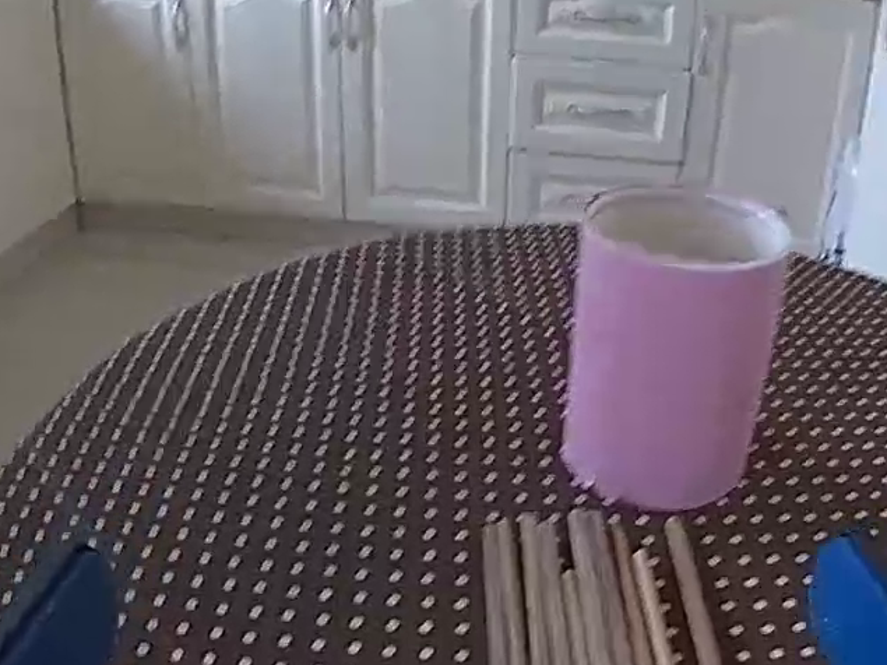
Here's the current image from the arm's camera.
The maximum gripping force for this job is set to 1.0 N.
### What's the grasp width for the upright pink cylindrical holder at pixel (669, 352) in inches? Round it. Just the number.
3

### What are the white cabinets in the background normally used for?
Storing household items

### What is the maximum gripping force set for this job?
1.0 N

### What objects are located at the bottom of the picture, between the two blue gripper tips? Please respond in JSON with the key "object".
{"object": "thin wooden sticks"}

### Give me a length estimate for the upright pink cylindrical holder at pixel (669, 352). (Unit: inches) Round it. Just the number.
5

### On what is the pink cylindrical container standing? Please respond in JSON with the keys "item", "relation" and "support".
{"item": "pink cylindrical container", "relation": "on", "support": "table with a dark dotted surface"}

